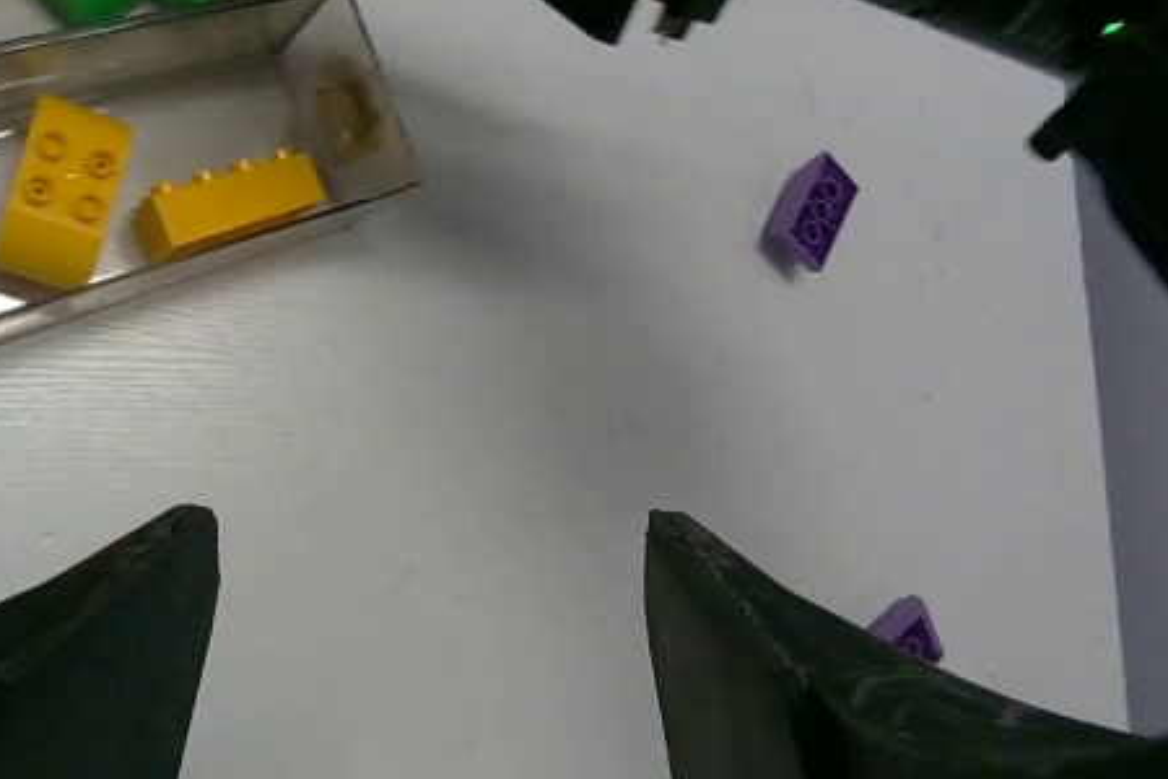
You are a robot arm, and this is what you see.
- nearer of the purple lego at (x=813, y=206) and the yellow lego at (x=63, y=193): yellow lego
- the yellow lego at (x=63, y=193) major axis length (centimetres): 6
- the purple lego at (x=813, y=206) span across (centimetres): 4
